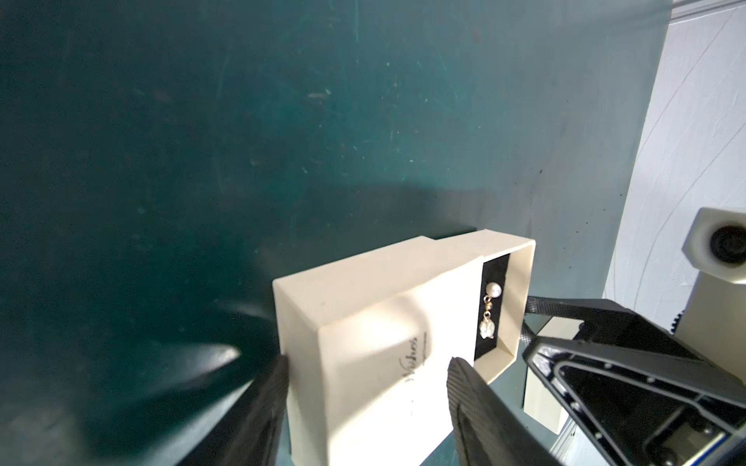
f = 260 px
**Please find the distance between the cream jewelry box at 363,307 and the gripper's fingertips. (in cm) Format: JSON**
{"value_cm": 3.3}

